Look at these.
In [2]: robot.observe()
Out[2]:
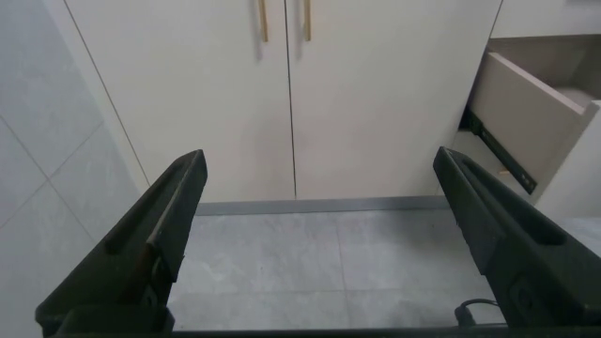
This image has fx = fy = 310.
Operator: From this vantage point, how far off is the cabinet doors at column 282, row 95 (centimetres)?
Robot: 70.2 centimeters.
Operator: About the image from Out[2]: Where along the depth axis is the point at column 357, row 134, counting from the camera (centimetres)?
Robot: 77.8 centimeters.
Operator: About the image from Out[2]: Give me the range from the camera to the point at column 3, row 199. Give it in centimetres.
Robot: 47.1 centimeters.
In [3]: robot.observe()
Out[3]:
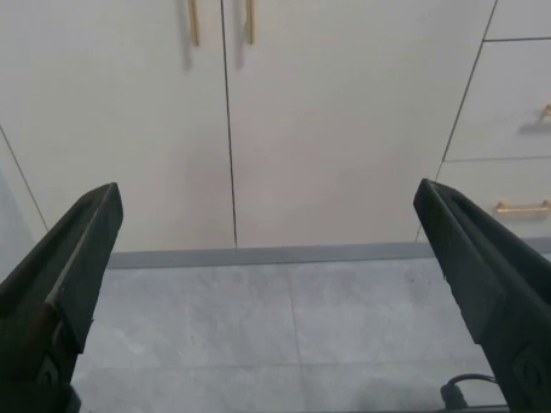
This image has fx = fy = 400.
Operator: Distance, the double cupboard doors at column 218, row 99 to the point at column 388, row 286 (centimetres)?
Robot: 63.4 centimeters.
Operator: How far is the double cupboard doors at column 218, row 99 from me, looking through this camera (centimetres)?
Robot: 68.1 centimeters.
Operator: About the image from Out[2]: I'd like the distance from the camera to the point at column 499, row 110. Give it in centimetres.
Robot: 63.3 centimeters.
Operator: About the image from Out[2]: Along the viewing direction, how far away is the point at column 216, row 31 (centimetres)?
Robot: 60.5 centimeters.
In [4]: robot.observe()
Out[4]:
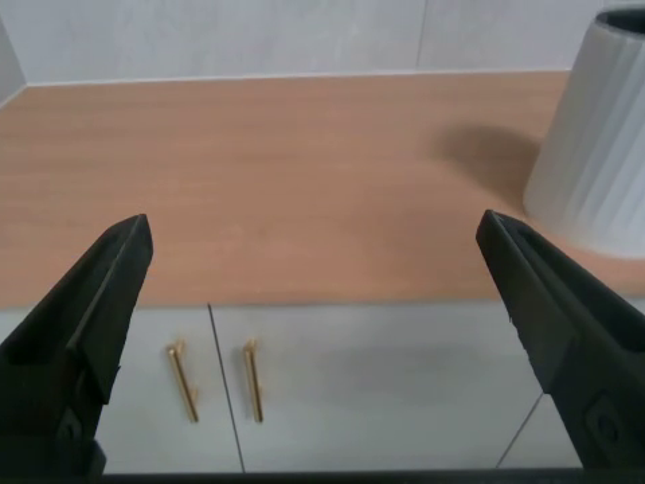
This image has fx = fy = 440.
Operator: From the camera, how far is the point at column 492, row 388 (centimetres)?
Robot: 58.0 centimeters.
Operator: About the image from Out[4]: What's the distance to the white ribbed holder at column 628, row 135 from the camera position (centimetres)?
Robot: 40.3 centimeters.
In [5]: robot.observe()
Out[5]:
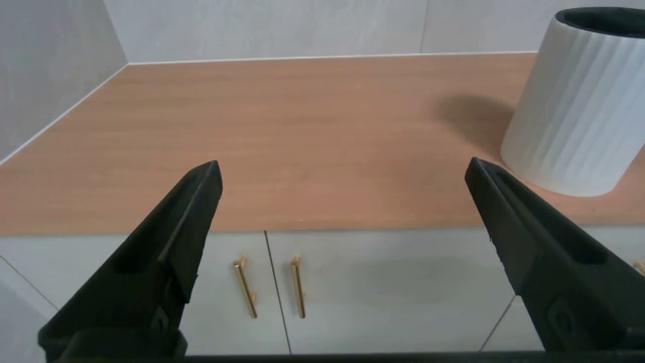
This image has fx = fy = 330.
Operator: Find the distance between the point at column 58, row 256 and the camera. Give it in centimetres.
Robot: 46.0 centimeters.
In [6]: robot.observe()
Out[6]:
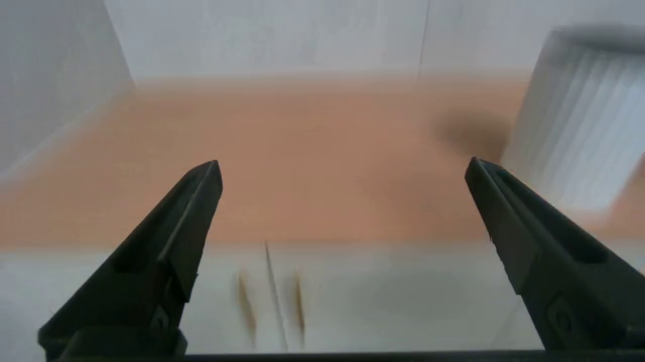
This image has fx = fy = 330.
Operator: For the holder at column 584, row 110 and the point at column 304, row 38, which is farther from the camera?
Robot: The point at column 304, row 38.
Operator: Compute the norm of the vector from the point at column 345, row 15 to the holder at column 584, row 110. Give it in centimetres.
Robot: 60.6 centimeters.
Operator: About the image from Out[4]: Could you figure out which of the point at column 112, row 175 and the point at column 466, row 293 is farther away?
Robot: The point at column 112, row 175.
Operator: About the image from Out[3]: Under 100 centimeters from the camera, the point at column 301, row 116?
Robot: Yes.
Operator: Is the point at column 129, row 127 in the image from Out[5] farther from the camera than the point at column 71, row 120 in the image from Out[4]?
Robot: No.
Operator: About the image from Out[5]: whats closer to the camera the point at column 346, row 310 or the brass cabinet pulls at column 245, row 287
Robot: The brass cabinet pulls at column 245, row 287.
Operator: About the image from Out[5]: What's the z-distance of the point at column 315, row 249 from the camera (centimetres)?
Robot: 45.8 centimeters.
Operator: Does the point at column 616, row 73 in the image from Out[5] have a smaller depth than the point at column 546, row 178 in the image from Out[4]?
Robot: Yes.
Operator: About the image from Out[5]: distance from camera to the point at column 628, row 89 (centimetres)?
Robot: 34.6 centimeters.
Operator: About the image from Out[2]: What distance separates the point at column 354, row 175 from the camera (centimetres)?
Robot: 87.3 centimeters.
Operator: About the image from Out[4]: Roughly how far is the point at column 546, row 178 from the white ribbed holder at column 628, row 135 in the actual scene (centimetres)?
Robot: 9.1 centimeters.
